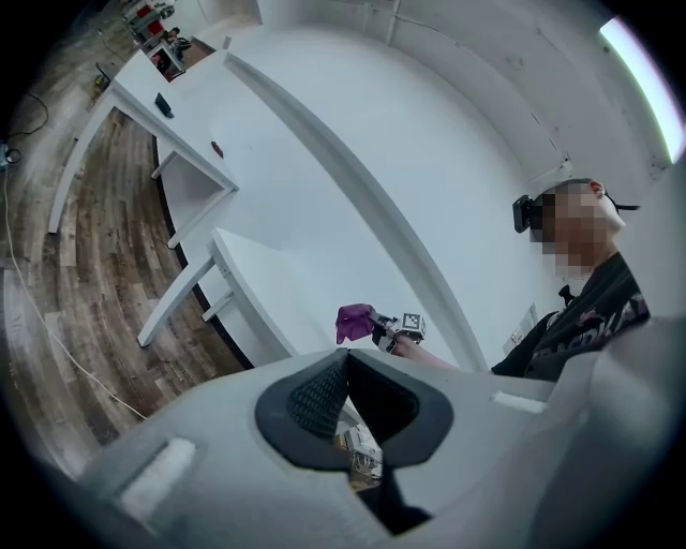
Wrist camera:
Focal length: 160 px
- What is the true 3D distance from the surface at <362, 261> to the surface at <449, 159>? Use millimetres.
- Approximately 973 millimetres.
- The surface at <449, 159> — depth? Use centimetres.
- Approximately 90.3 centimetres.
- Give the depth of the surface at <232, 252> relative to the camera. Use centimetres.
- Approximately 41.4 centimetres.
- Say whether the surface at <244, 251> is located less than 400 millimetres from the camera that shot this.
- No.
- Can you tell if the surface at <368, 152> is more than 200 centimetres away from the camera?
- No.
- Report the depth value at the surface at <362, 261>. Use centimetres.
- Approximately 100.1 centimetres.
